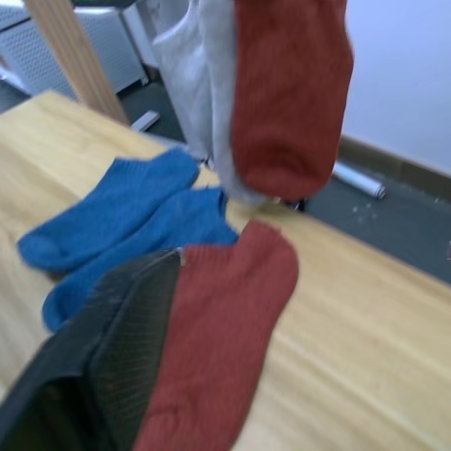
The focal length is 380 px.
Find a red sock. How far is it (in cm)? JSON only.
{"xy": [294, 52], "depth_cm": 24.7}
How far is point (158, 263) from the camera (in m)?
0.088
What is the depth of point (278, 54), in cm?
24.9
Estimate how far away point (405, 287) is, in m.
0.283
